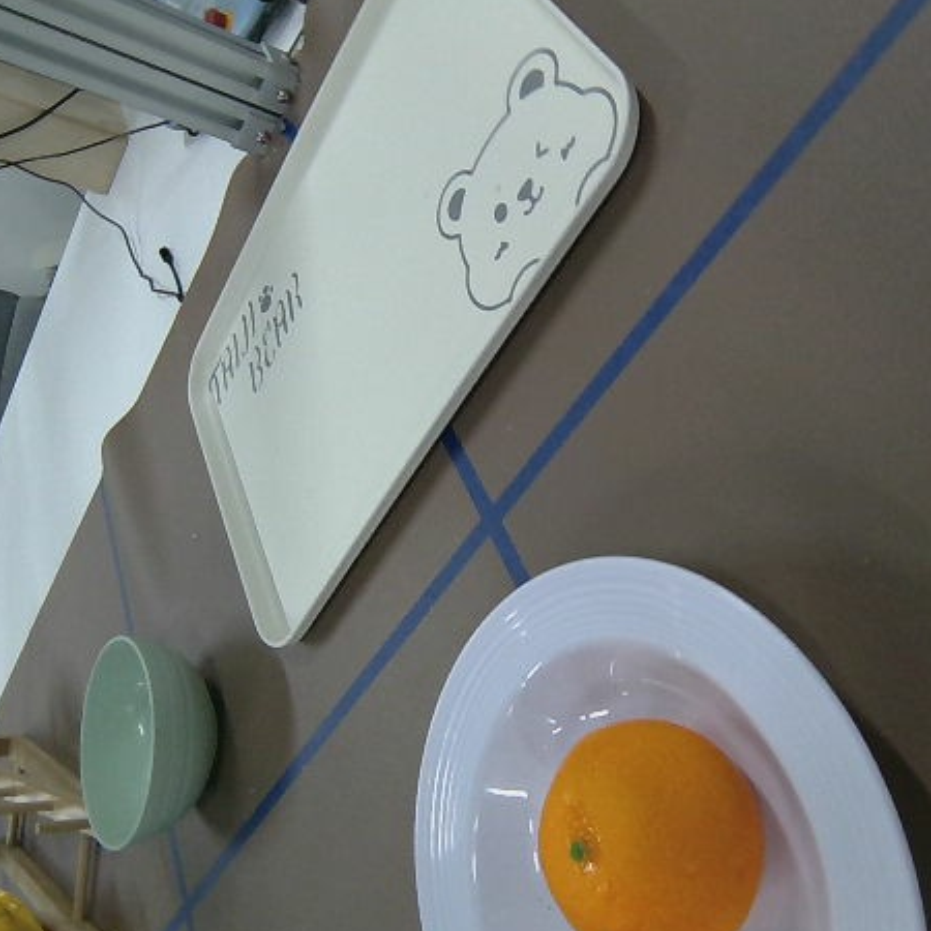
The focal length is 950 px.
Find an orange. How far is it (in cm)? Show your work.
Position in the image: (652, 841)
Edge pixels: (538, 842), (762, 842)
Size in pixels = 762 - 538 = 224 px
Real size ≈ 7.0 cm
Distance = focal length × real size / size in pixels = 950 × 7.0 / 224 = 29.7 cm
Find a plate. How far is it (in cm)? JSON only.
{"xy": [596, 644], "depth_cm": 34.7}
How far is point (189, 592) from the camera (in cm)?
69.2
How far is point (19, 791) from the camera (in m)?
0.796
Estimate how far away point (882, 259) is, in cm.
31.1
